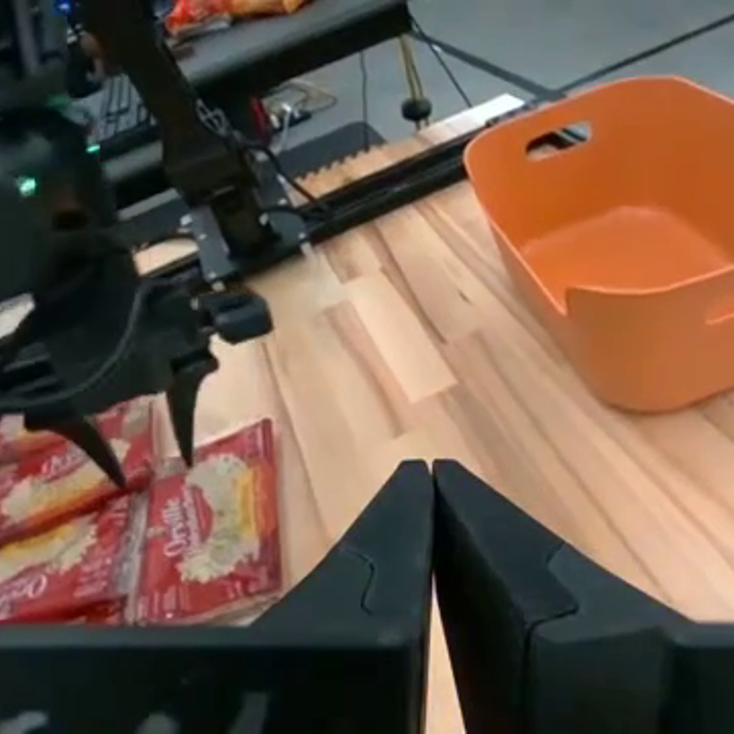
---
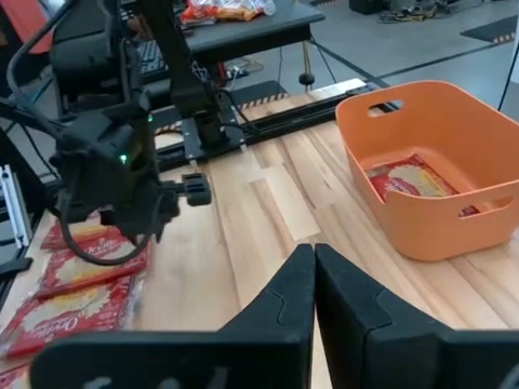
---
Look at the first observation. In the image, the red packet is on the left.
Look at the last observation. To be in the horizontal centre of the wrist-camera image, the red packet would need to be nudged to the right.
